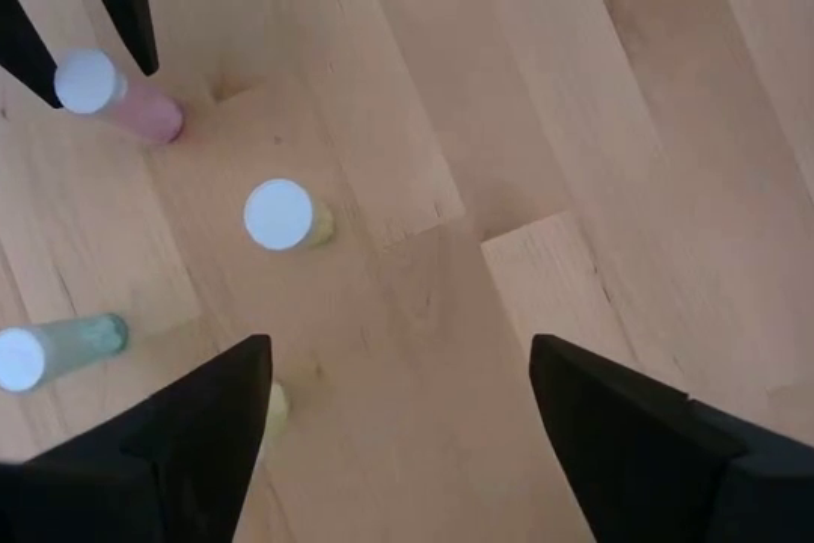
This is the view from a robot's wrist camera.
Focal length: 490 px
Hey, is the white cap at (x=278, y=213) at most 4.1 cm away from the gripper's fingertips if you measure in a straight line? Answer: No
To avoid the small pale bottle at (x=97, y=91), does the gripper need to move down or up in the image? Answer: Down
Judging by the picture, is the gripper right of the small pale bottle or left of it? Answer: Right
